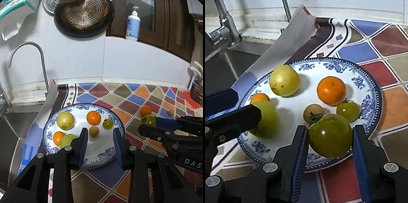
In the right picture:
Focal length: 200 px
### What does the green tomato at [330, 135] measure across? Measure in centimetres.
2.6 cm.

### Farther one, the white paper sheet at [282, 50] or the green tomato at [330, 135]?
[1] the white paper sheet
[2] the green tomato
[1]

